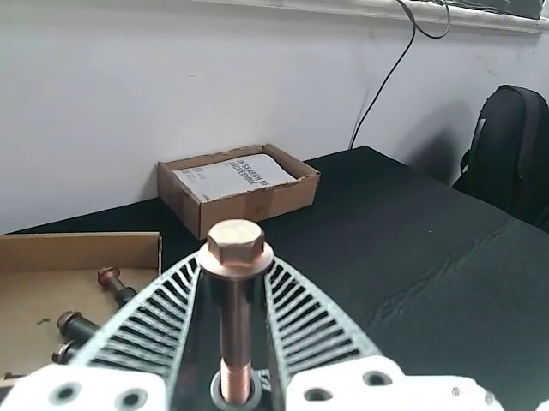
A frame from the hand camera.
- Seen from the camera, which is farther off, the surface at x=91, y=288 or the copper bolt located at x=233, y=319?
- the surface at x=91, y=288
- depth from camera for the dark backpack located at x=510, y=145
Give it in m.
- 1.049 metres
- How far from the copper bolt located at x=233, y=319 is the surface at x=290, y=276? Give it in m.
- 0.027 metres
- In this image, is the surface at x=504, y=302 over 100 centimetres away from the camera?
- nope
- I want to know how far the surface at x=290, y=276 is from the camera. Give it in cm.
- 11.6 centimetres
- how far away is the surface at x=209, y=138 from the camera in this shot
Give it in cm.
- 67.0 centimetres
